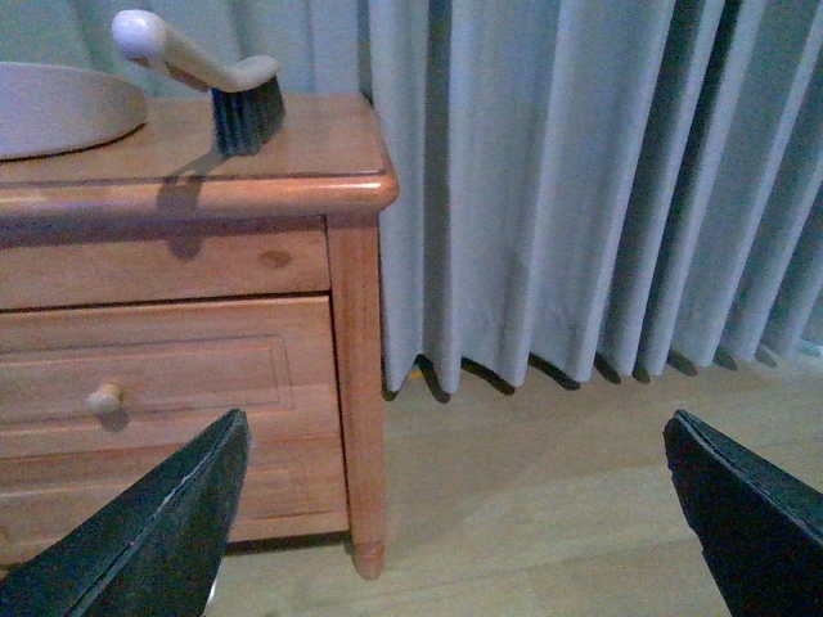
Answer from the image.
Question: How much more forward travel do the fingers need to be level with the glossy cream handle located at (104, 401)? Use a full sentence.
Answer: For the fingertips to be even with the glossy cream handle located at (104, 401), the arm must advance 21.4 centimeters.

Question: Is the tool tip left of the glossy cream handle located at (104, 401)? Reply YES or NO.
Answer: NO

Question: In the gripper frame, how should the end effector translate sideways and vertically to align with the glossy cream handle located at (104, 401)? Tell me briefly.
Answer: It's 23.3 centimeters left and 17.1 centimeters down.

